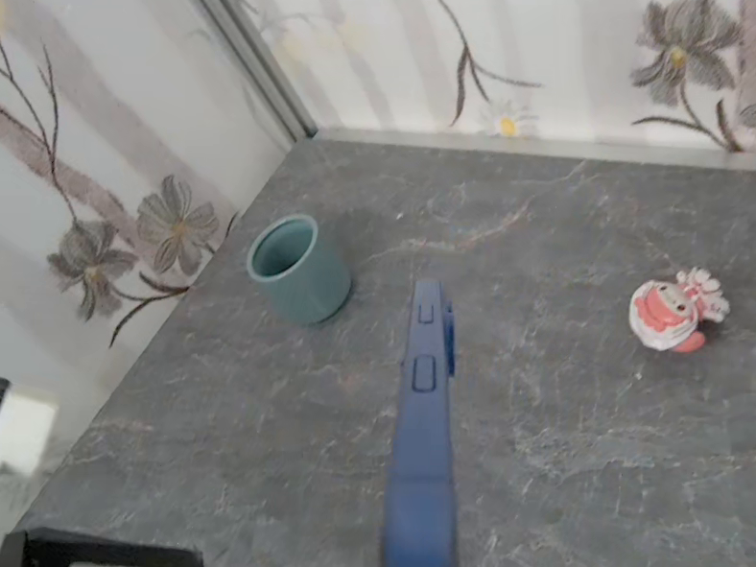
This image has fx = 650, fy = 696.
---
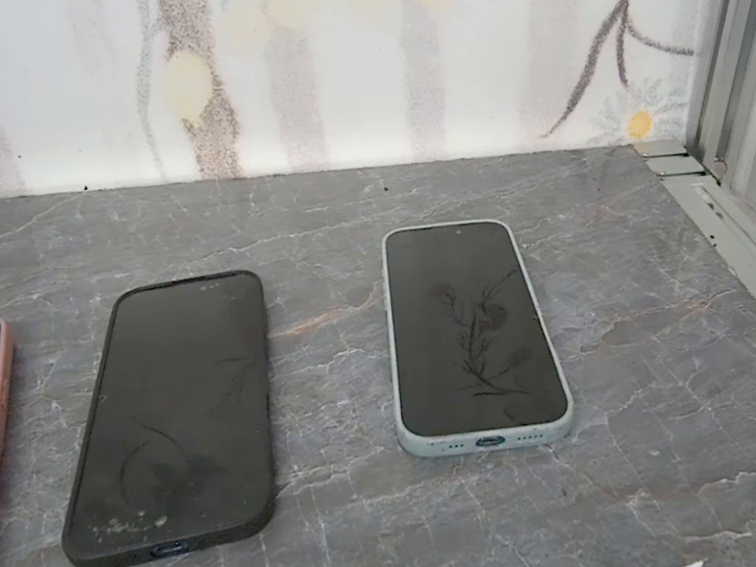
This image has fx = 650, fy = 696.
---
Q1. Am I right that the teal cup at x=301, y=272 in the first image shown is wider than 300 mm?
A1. nope

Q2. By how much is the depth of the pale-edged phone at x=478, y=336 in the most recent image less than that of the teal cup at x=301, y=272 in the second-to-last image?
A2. 280 mm

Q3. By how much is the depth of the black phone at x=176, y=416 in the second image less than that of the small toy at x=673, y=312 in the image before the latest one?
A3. 171 mm

